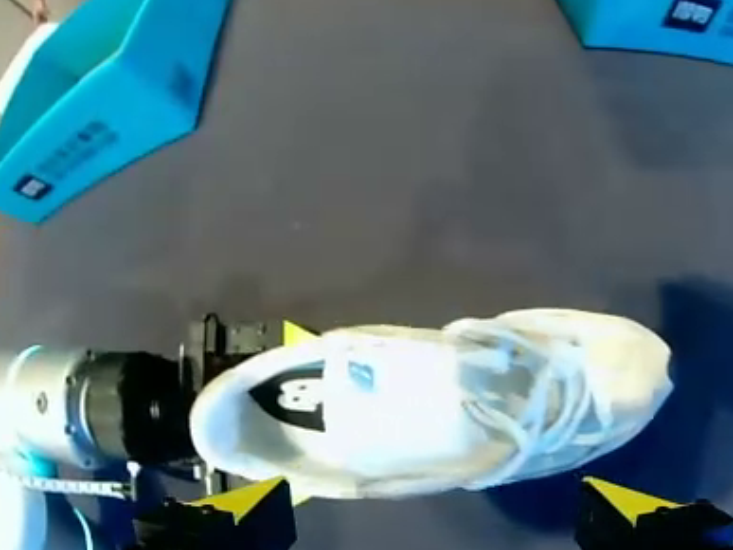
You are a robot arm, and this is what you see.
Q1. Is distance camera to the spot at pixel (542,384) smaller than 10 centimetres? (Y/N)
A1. N

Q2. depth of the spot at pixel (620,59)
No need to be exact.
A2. about 30 centimetres

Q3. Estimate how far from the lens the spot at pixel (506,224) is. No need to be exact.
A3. about 28 centimetres

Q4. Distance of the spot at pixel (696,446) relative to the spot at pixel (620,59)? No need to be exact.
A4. about 36 centimetres

